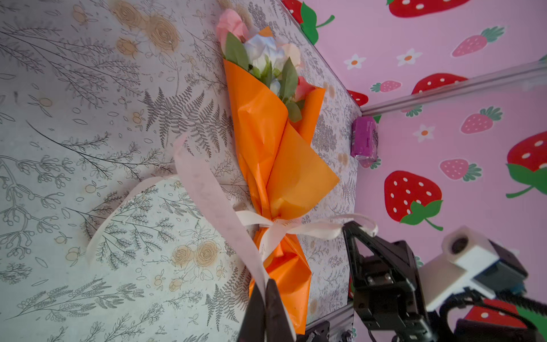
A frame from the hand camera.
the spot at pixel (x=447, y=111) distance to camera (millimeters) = 651
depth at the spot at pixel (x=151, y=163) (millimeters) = 259
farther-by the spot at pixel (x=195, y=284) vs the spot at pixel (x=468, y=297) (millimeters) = 101
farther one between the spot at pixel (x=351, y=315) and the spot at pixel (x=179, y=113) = spot at pixel (x=351, y=315)
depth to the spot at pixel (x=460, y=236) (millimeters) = 195
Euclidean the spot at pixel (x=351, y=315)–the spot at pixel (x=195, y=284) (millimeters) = 668
